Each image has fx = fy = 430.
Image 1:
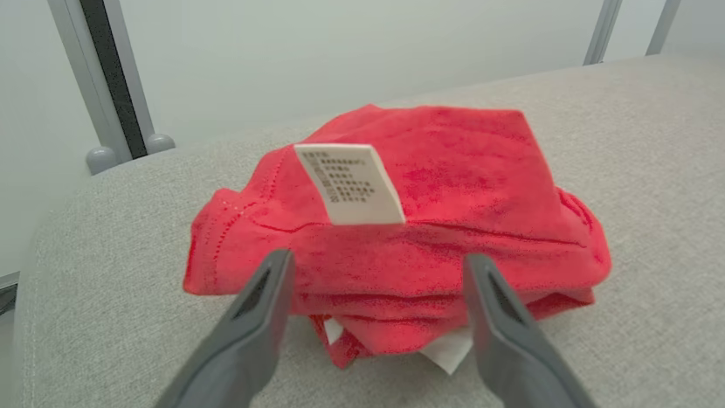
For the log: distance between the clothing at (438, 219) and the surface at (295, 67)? Looks like 64.0 centimeters.
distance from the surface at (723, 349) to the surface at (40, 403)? 35.0 centimeters
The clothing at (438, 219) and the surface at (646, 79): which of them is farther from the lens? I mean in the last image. The surface at (646, 79) is deeper.
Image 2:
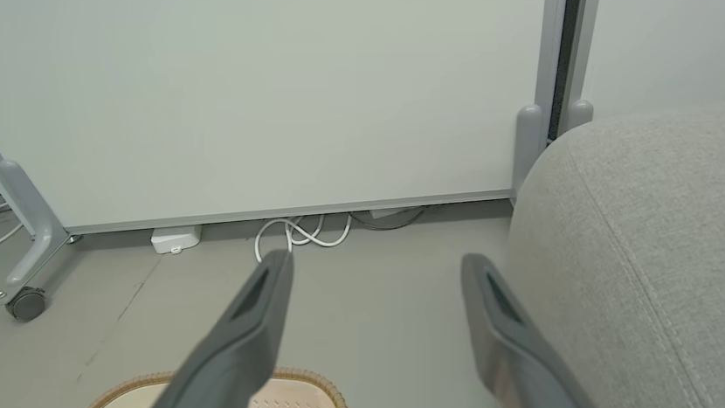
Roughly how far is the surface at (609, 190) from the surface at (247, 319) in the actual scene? approx 32.4 centimeters
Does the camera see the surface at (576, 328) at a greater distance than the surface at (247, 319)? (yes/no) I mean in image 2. yes
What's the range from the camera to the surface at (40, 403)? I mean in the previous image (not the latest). Looks like 20.8 centimeters.
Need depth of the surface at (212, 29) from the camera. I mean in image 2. 66.5 centimeters from the camera.
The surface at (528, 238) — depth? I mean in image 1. It's about 14.4 centimeters away.
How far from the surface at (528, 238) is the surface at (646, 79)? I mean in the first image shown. Looks like 51.1 centimeters.
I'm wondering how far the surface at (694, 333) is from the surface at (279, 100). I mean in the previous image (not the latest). Just about 65.9 centimeters.
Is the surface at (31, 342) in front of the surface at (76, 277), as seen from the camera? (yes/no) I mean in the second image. yes
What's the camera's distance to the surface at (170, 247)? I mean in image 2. Somewhere near 91.3 centimeters.
